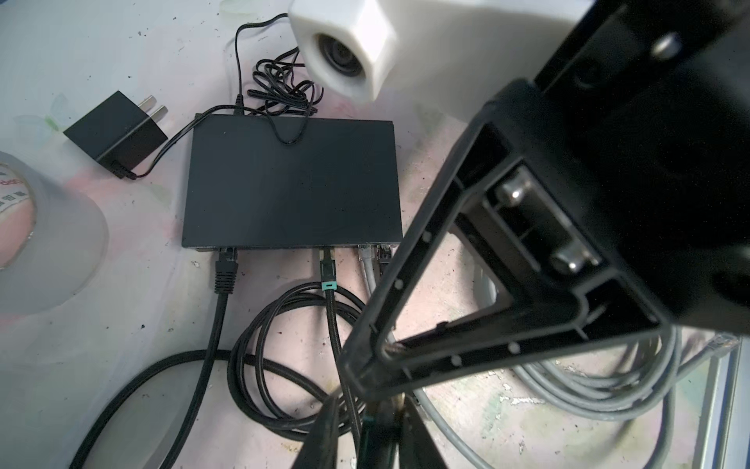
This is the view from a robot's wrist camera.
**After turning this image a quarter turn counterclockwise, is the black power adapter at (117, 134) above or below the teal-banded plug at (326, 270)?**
below

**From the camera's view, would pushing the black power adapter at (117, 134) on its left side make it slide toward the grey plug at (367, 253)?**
yes

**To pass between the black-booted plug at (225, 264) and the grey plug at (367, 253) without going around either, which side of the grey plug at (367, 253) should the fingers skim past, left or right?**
left

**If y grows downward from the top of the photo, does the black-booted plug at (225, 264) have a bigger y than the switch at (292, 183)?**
yes

